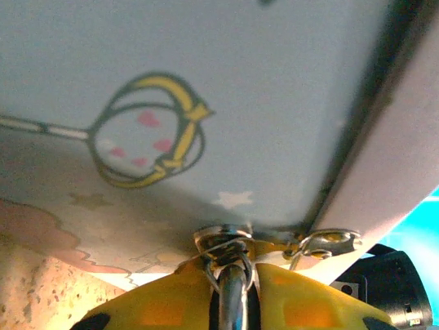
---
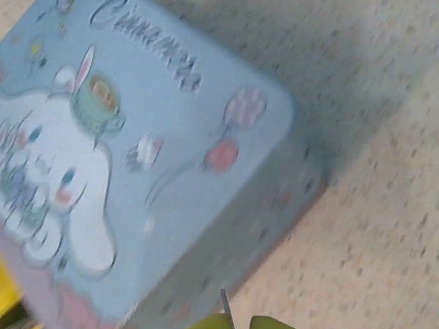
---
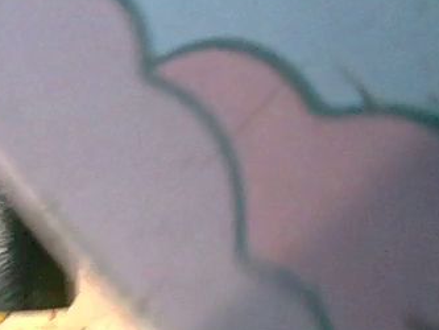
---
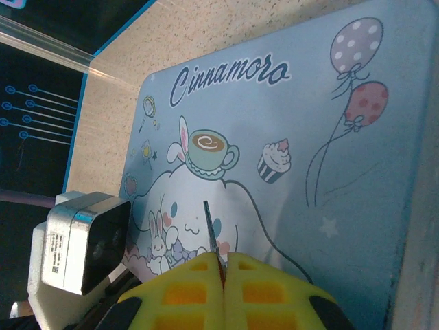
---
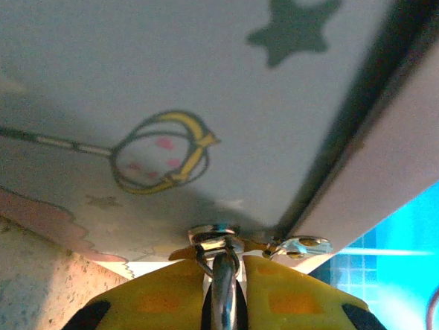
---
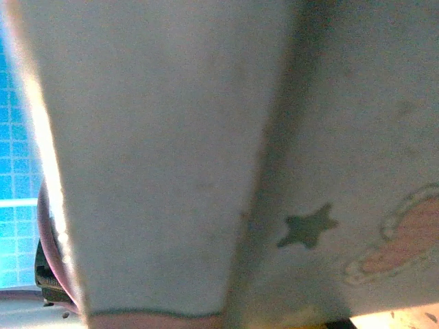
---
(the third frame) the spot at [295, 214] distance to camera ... 0.030 meters.
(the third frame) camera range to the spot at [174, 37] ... 0.035 meters.
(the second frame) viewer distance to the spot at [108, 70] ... 0.186 meters.
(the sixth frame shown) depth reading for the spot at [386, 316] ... 0.082 meters.
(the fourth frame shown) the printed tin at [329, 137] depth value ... 0.085 meters.
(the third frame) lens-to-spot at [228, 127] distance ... 0.033 meters.
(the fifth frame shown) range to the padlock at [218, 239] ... 0.073 meters.
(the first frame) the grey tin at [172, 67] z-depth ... 0.036 meters.
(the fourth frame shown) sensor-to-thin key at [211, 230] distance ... 0.102 meters.
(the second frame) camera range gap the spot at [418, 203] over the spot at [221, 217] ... 0.040 meters.
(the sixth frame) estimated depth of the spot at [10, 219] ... 0.600 meters.
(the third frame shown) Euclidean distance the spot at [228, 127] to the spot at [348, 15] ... 0.010 meters.
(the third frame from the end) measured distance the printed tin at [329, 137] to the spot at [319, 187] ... 0.016 meters.
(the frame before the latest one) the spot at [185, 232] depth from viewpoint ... 0.074 meters.
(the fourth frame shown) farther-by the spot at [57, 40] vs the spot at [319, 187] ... 0.535 meters.
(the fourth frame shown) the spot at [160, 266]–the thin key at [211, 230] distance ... 0.049 meters.
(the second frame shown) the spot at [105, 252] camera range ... 0.155 meters.
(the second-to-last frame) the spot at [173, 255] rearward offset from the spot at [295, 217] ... 0.021 meters.
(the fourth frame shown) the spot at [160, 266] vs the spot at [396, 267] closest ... The spot at [396, 267].
